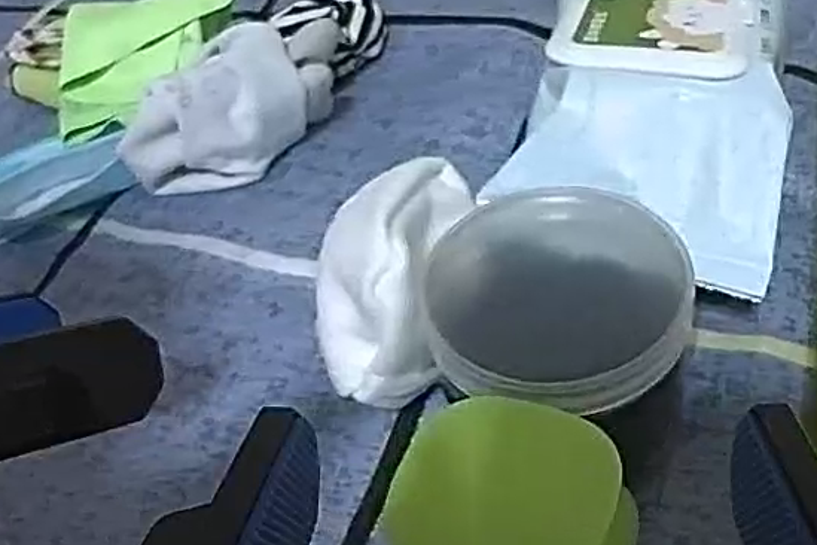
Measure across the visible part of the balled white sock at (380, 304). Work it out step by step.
Physical size ~ 7.1 cm
Opposite edges: (361, 404), (409, 160)
Size in pixels = sqrt((409 - 361)**2 + (404 - 160)**2) = 249 px
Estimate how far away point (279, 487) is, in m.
0.100
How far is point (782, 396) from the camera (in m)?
0.265
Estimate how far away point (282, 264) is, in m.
0.325
